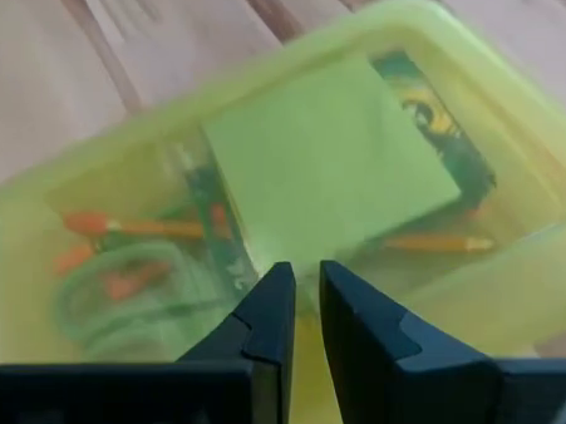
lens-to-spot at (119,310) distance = 197 millimeters
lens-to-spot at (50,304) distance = 203 millimeters
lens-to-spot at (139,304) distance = 196 millimeters
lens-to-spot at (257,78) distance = 227 millimeters
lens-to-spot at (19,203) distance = 228 millimeters
